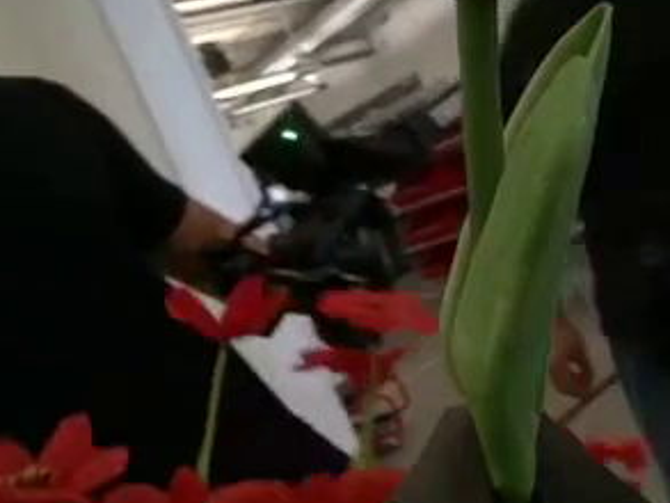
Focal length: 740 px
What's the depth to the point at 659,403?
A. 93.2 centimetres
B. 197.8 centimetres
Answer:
A
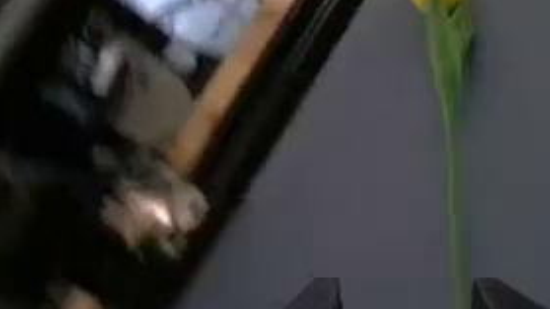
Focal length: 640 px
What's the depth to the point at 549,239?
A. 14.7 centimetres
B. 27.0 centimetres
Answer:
B
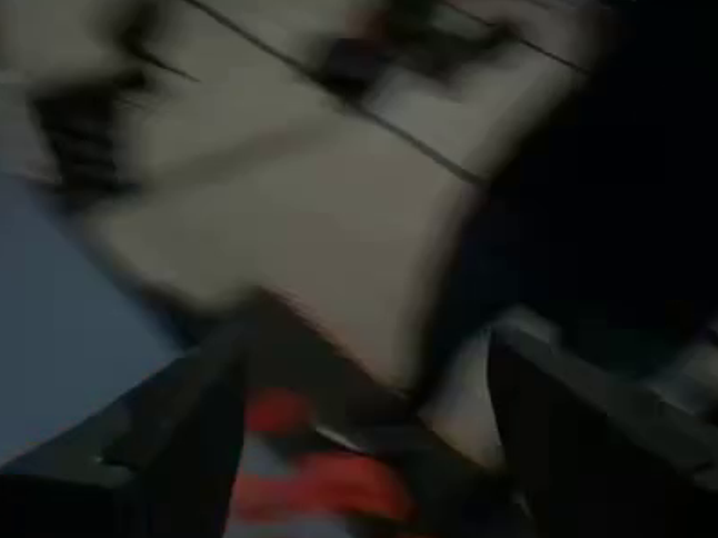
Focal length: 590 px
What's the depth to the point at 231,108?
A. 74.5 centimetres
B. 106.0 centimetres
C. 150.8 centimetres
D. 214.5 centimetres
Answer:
D
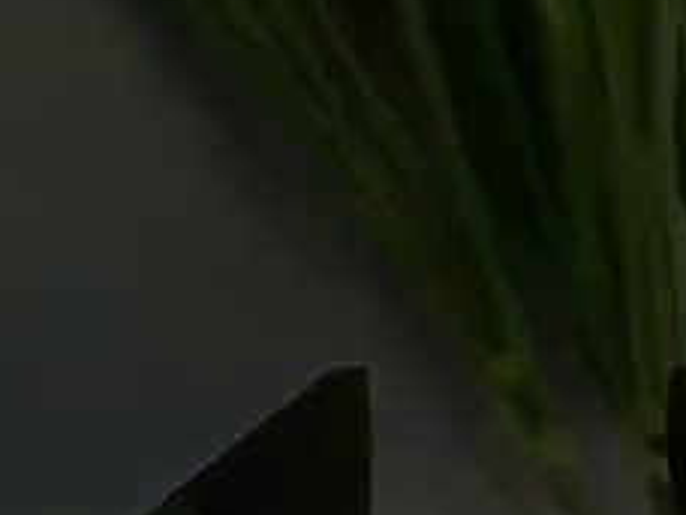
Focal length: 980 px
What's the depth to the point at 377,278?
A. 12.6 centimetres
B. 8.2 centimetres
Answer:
A
